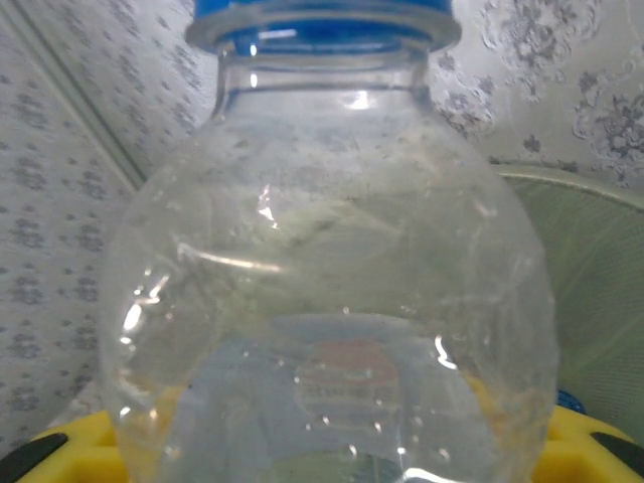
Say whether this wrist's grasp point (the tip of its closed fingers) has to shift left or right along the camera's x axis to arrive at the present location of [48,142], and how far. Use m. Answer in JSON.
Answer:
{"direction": "left", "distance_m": 0.402}

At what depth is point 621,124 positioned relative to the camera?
0.802 feet

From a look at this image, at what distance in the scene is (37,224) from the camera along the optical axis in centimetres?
57.7

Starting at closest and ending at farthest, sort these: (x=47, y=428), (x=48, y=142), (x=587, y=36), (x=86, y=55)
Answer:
(x=587, y=36) → (x=86, y=55) → (x=48, y=142) → (x=47, y=428)

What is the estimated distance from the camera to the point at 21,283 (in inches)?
22.61

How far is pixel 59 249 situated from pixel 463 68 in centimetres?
62.2

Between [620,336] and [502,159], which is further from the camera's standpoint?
[502,159]

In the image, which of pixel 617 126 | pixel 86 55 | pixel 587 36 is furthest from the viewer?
pixel 86 55

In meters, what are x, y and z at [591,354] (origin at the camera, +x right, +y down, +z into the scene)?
(0.182, 0.077, 0.265)

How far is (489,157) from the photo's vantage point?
1.019ft

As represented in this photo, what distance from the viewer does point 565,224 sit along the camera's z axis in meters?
0.243

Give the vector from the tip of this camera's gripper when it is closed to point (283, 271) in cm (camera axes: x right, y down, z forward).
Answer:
(-1.7, -2.4, 6.4)

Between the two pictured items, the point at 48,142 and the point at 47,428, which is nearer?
the point at 48,142

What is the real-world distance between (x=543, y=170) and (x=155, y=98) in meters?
0.461

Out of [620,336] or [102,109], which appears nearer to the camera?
[620,336]

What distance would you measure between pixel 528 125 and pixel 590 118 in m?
0.037

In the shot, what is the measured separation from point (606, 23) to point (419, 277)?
0.602ft

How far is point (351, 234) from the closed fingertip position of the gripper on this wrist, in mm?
86

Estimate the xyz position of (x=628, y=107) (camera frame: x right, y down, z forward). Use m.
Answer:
(0.185, -0.082, 0.237)

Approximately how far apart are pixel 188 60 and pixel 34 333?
1.591ft

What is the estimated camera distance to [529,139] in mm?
283

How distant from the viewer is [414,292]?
0.167 m

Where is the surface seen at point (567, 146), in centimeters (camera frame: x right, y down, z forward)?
(17.0, -6.7, 27.2)

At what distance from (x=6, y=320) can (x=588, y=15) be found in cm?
74.4

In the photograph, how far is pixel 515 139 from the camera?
288 millimetres

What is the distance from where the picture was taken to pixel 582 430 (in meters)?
0.062

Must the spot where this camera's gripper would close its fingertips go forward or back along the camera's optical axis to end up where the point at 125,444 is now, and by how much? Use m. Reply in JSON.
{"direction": "back", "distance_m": 0.032}
